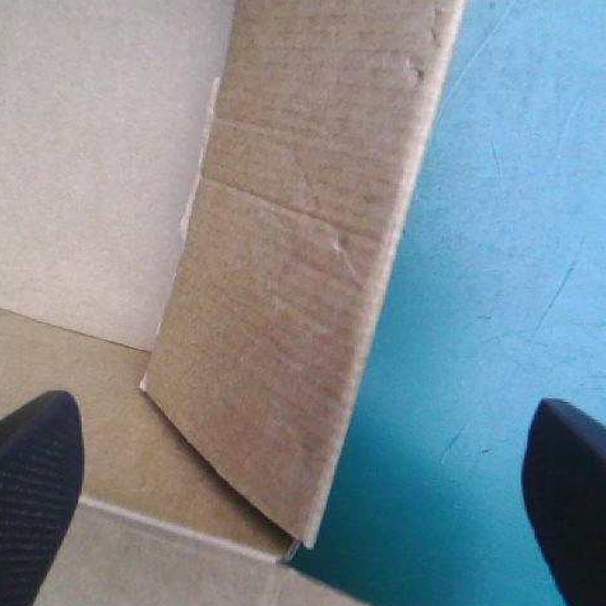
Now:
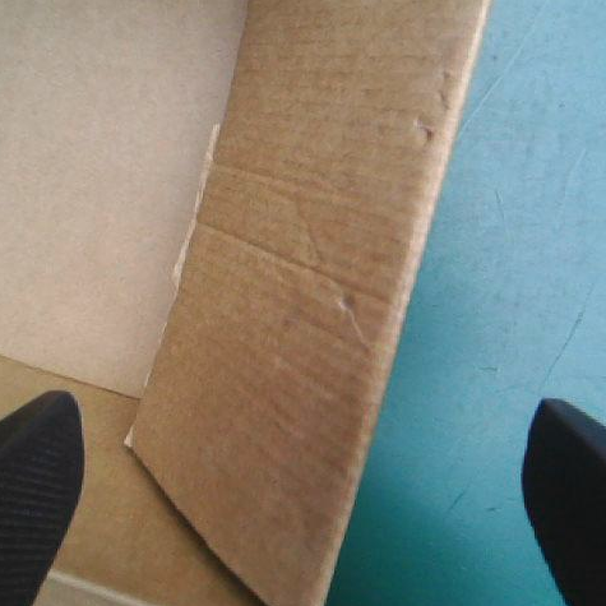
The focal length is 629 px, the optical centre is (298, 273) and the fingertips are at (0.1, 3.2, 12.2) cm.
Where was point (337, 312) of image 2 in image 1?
[332, 253]
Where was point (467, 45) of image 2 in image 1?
out of view
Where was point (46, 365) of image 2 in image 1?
[53, 319]
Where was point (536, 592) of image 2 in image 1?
[526, 529]
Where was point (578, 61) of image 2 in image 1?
[577, 7]
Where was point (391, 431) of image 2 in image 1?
[388, 379]
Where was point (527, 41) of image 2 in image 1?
out of view
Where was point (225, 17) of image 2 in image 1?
out of view
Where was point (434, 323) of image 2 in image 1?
[430, 274]
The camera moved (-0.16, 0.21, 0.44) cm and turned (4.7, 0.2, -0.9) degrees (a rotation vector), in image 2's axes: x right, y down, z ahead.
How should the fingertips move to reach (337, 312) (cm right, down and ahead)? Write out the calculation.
Match in image 1: (332, 253)
Lens distortion: small
With the camera's turn undone = (332, 253) rotated by (-4.7, -0.2, 0.9) degrees = (330, 305)
Parallax in x = 330 - 337 = -7 px, too small to triangulate
Depth ≈ 15.3 cm
Right of the camera = (x - centre x) · depth / focal length = (337 - 298) · 15.3 / 629 = 0.9 cm
Down from the camera = (y - centre y) · depth / focal length = (312 - 273) · 15.3 / 629 = 0.9 cm
Offset = (right, down, depth) - fingertips = (0.9, 0.9, 15.3) - (0.1, 3.2, 12.2) = (0.8, -2.3, 3.1) cm
Between the fingers? no
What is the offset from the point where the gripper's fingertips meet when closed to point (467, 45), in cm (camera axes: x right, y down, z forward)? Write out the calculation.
Match in image 1: out of view, so can't triangulate
Depth ≈ 13.7 cm
Right of the camera = (x - centre x) · depth / focal length = (467 - 298) · 13.7 / 629 = 3.7 cm
Down from the camera = (y - centre y) · depth / focal length = (45 - 273) · 13.7 / 629 = -5.0 cm
Offset = (right, down, depth) - fingertips = (3.7, -5.0, 13.7) - (0.1, 3.2, 12.2) = (3.6, -8.2, 1.5) cm
Between the fingers? no
